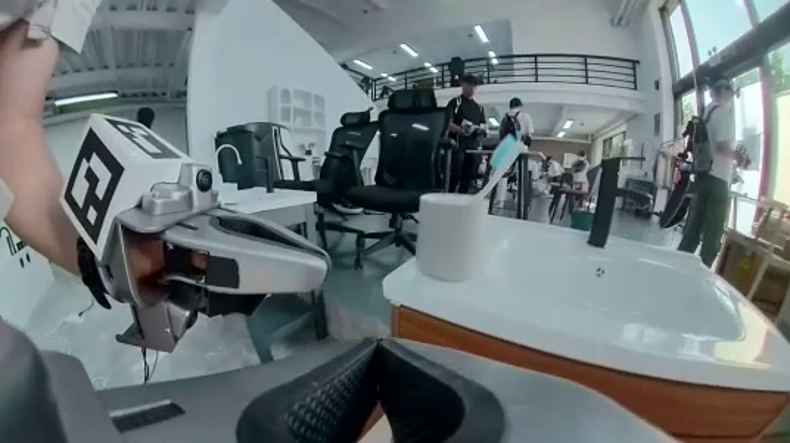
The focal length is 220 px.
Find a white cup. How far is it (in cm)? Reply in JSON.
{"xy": [451, 234], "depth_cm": 23.9}
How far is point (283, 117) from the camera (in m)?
3.370
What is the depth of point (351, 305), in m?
1.073
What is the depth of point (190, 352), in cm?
98.9
